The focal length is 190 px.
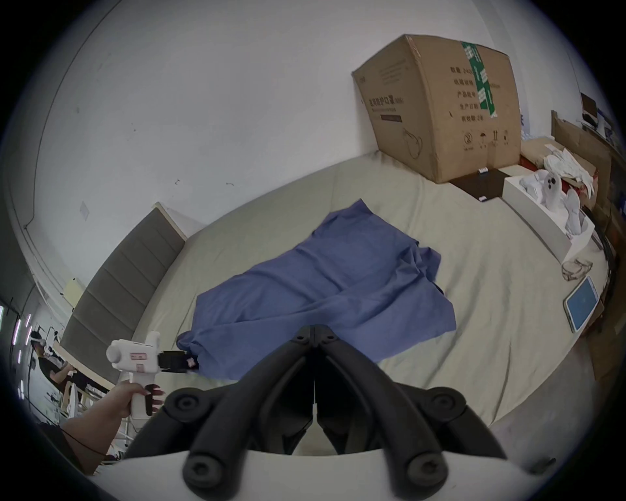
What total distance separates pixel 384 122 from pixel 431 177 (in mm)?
395

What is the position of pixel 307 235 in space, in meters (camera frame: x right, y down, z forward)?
(-0.015, -0.045, 0.557)

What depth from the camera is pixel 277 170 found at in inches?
40.36

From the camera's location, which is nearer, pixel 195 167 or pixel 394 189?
pixel 394 189

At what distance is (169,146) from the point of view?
820 mm

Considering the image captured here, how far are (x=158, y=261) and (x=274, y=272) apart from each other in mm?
991

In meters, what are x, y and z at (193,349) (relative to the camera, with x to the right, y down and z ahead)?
(-0.278, 0.231, 0.335)

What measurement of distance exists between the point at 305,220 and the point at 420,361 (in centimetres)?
53.3

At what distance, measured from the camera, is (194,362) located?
0.319m

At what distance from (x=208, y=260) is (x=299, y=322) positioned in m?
0.611

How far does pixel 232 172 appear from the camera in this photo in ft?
3.282

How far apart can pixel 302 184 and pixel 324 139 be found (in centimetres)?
30.5

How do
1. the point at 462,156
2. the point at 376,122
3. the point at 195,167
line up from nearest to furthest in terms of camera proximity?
the point at 462,156 → the point at 376,122 → the point at 195,167

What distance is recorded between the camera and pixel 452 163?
455 millimetres

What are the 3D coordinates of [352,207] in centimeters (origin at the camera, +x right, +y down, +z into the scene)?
(11.3, -12.3, 51.1)

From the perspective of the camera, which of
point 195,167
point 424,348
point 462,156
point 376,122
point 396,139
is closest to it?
point 424,348

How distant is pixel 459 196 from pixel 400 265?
33.7 cm

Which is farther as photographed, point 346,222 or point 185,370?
point 346,222

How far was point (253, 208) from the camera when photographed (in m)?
0.963

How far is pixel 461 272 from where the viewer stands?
0.278 m

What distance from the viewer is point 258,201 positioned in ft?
3.357

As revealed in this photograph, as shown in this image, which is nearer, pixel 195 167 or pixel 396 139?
pixel 396 139

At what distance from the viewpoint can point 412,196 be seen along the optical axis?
1.652ft
